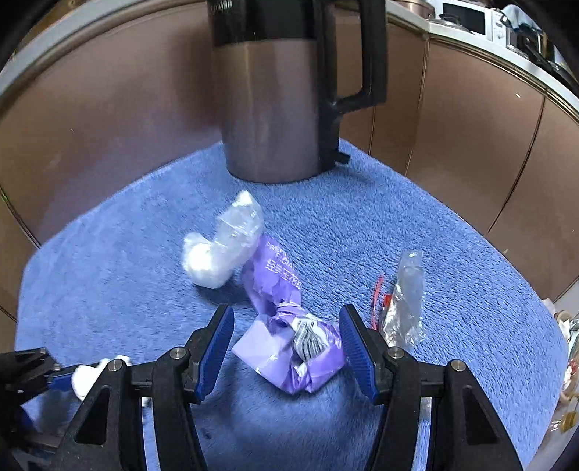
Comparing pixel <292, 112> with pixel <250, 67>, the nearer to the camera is pixel <250, 67>.
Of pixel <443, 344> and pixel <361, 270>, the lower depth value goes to pixel <443, 344>.
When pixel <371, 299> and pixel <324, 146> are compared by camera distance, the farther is pixel <324, 146>.
